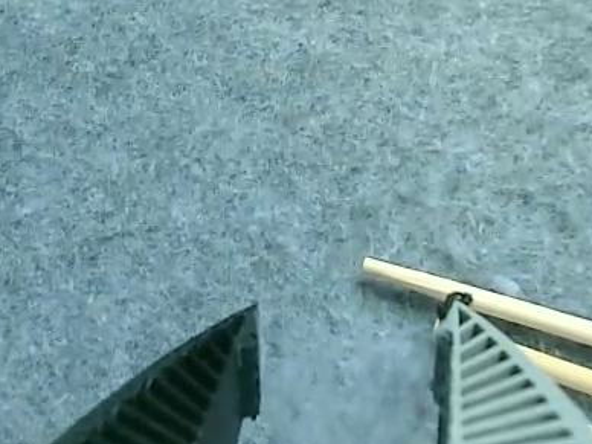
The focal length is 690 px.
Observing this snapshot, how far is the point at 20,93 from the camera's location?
0.713ft

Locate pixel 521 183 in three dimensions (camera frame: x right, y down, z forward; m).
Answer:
(0.059, -0.010, 0.184)

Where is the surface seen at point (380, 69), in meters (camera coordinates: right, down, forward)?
(0.025, -0.044, 0.201)

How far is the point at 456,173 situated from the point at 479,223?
0.015 m

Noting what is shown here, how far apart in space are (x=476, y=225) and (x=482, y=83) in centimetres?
4.2

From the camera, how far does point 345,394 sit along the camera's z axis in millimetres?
173

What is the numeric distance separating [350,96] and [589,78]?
2.57 inches

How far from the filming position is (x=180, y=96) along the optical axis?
20.9 centimetres

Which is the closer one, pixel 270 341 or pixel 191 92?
pixel 270 341

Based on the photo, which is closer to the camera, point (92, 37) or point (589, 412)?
point (589, 412)

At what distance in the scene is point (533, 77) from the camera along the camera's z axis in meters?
0.194

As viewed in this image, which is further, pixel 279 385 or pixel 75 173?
pixel 75 173

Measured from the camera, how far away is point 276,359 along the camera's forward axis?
17.8 cm

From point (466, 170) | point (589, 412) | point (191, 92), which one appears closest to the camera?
point (589, 412)

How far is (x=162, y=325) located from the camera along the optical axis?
7.30 inches

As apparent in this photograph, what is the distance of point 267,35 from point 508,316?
4.27 inches

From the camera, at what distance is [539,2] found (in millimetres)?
201

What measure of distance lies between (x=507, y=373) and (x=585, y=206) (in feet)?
0.277

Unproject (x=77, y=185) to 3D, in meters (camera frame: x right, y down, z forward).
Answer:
(-0.065, -0.011, 0.204)

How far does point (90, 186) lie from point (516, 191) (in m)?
0.121

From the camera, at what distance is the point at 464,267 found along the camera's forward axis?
0.587ft

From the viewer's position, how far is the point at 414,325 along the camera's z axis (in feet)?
0.578

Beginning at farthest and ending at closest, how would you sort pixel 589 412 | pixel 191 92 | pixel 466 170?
1. pixel 191 92
2. pixel 466 170
3. pixel 589 412
